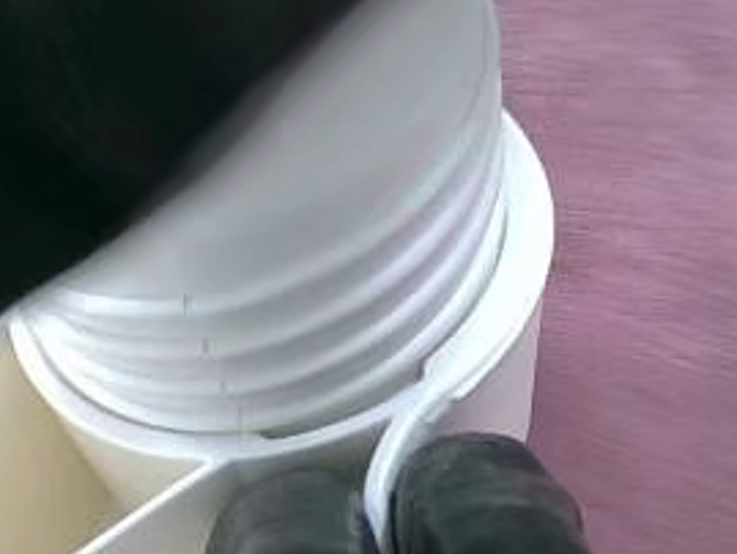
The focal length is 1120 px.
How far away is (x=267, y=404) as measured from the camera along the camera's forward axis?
0.095 m

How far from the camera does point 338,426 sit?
0.313 ft

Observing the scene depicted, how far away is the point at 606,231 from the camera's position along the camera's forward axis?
8.30 inches

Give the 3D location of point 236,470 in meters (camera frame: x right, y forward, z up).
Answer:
(-0.012, 0.097, -0.017)

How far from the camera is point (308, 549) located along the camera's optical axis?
0.237 ft

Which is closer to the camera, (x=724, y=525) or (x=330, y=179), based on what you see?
(x=330, y=179)

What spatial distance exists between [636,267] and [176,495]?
0.126 meters

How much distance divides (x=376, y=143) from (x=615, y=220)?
136 millimetres

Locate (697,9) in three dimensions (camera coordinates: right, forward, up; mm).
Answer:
(69, 247, 55)

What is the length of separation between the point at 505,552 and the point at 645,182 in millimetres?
158

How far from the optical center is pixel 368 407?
9.6cm

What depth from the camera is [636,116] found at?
0.230 m

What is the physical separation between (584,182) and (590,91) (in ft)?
0.085

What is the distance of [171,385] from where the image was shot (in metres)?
0.095

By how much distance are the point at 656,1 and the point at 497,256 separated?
167 mm

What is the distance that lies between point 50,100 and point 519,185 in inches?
2.10

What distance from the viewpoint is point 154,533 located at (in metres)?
0.103

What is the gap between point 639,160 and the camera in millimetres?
222

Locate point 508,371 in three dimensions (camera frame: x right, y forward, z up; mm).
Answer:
(13, 101, -9)
